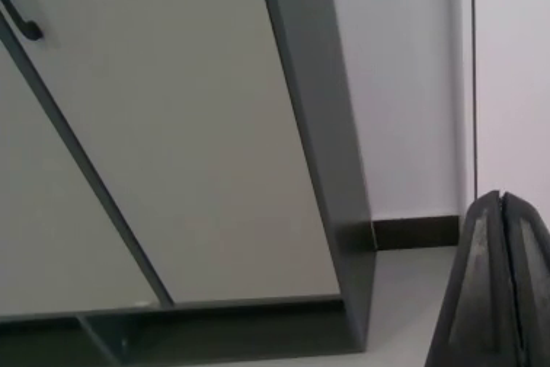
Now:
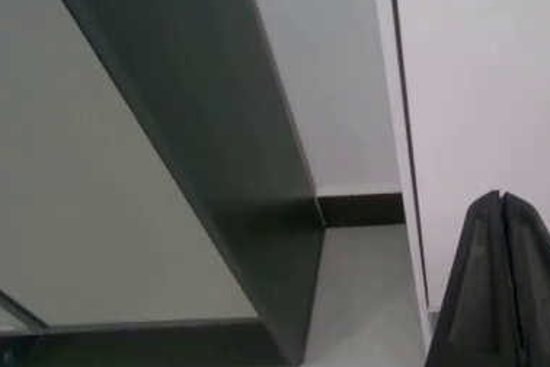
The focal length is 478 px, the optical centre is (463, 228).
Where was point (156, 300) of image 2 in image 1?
[264, 278]
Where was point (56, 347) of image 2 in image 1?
[160, 338]
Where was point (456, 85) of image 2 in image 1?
[508, 90]
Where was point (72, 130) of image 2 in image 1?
[247, 126]
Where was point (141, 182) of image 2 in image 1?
[281, 168]
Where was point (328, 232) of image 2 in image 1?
[379, 254]
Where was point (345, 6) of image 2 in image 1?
[409, 64]
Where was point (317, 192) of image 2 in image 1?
[373, 217]
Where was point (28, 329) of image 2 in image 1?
[159, 305]
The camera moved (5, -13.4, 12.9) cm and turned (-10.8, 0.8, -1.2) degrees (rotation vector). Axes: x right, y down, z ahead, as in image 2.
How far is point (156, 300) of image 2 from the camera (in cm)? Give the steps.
Match in image 1: (264, 278)
Lens distortion: small
Without the rotation = (264, 278) rotated by (10.8, -0.8, 1.2) degrees = (256, 183)
Disparity in y = 183 − 300 = -117 px
Pixels from centre = 183 − 228 = -45 px
Depth = (focal length × move down − pixels from centre × move ahead) / disparity = (478 × (-13.4) − (-45) × 12.9) / (-117) = (-6405.2 − (-580.5)) / (-117) = -5824.7 / (-117) = 49.8 cm
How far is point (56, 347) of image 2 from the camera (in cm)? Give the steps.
Match in image 1: (160, 338)
Lens distortion: too large to triangulate
Depth ≈ 61.5 cm
